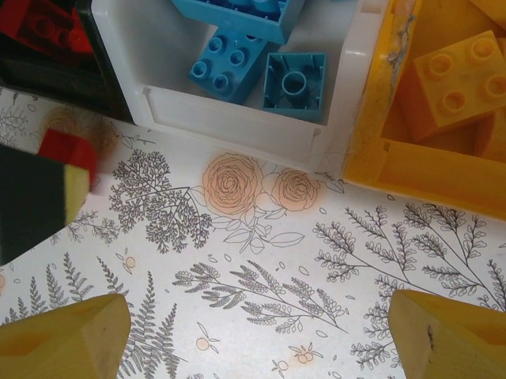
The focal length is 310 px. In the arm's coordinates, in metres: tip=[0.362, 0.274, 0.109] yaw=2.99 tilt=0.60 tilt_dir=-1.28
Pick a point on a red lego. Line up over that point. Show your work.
Red lego: at (60, 146)
Spot straight below the gripper: (302, 264)
Error right in the image ≈ -0.150 m
Error up in the image ≈ 0.077 m
Image right, in the arm's axes = (cos(yaw), sin(yaw)) = (cos(2.99), sin(2.99)) = (-0.989, 0.151)
Image up, in the arm's axes = (-sin(yaw), cos(yaw)) = (-0.151, -0.989)
Move = error right × image right + error up × image up = -0.150 × (-0.989, 0.151) + 0.077 × (-0.151, -0.989) = (0.137, -0.099) m
Target = tip + move = (0.362, 0.274) + (0.137, -0.099) = (0.499, 0.175) m
Length of the move = √(0.137² + (-0.099)²) = 0.169 m
Lined up already (within 0.02 m)? 0.169 ≥ 0.02, so no
